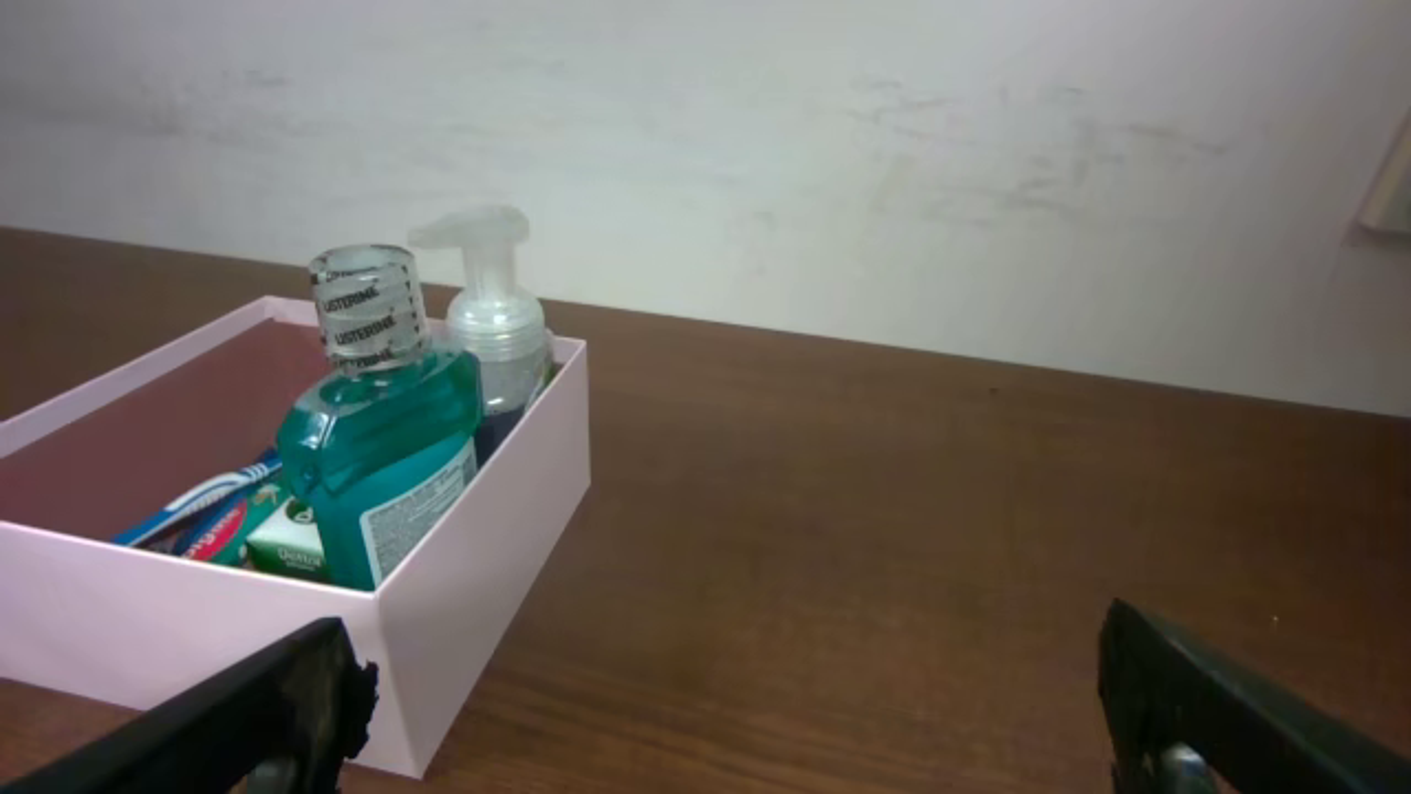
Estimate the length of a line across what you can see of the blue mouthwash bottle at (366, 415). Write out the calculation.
True span ≈ 6.1 cm
Endpoints: (297, 402), (472, 437)
Span in the image = √((472 - 297)² + (437 - 402)²) = 178 px
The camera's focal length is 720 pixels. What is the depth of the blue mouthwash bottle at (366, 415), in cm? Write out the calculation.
Depth = focal length · true span / span in the image = 720 · 6.1 / 178 = 24.7 cm
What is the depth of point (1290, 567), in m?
0.39
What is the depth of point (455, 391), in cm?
25.9
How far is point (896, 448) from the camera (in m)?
0.47
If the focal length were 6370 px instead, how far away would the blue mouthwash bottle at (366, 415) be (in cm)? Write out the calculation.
Depth = focal length · true span / span in the image = 6370 · 6.1 / 178 = 218.3 cm
